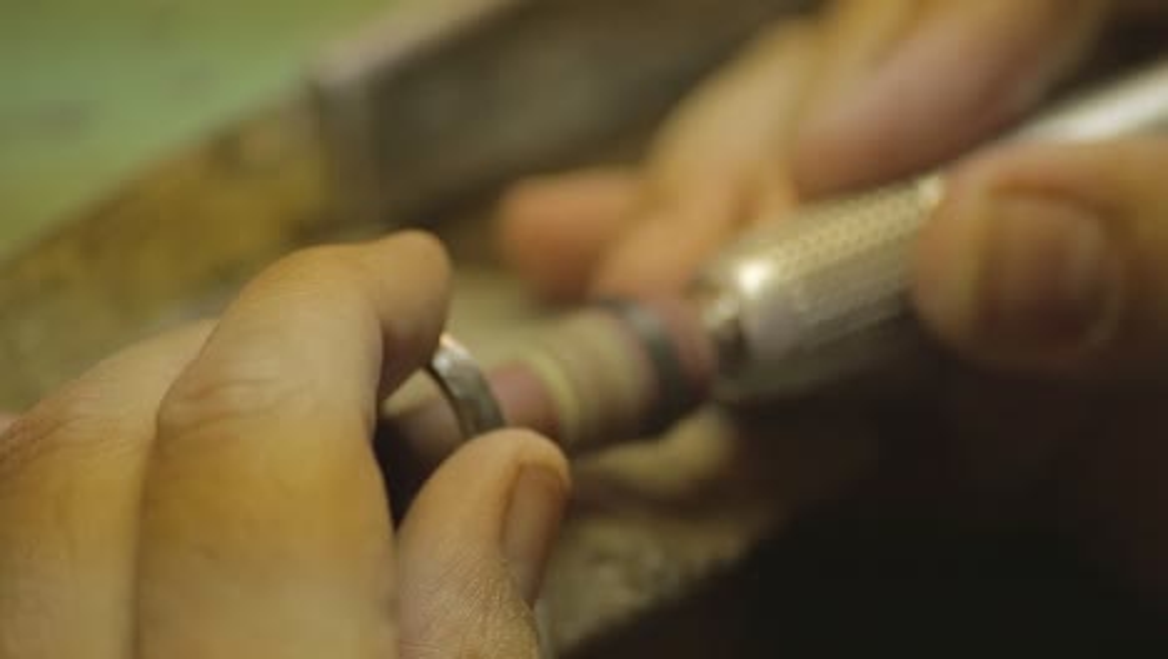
Operator: please estimate depth for the knurled metal grip seen at x=817, y=293
(1) 342 millimeters
(2) 236 millimeters
Robot: 2
Operator: The point at x=333, y=403 is how far from the camera?
(1) 177 millimeters
(2) 107 millimeters
(3) 294 millimeters
Robot: 1
Operator: Is the point at x=732, y=170 set back farther from the camera than the silver ring?
(1) No
(2) Yes
Robot: 2
Operator: How far off is the point at x=1029, y=238 from whoever took this picture?
(1) 155 millimeters
(2) 231 millimeters
Robot: 2
Operator: Depth estimate for the point at x=580, y=108, please.
(1) 185 millimeters
(2) 313 millimeters
Robot: 2
Operator: Straight-line distance, the silver ring seen at x=465, y=388 to the knurled metal grip seen at x=817, y=293?
(1) 71 millimeters
(2) 35 millimeters
(3) 25 millimeters
(4) 50 millimeters
Robot: 4
Operator: What's the as-the-crow-flies distance from the point at x=580, y=108 to the point at x=732, y=170?
(1) 60 millimeters
(2) 36 millimeters
(3) 22 millimeters
(4) 13 millimeters
Robot: 2
Operator: What's the length of the vector from the point at x=1029, y=238 to the point at x=333, y=403?
(1) 85 millimeters
(2) 44 millimeters
Robot: 1
